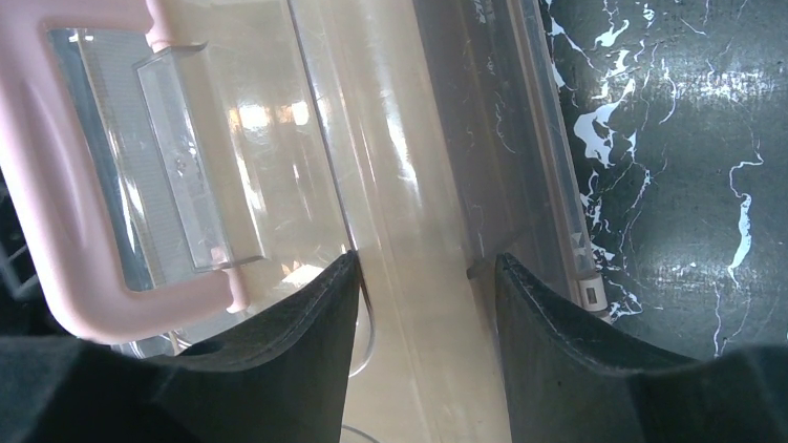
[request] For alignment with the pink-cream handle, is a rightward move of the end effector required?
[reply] Nope.
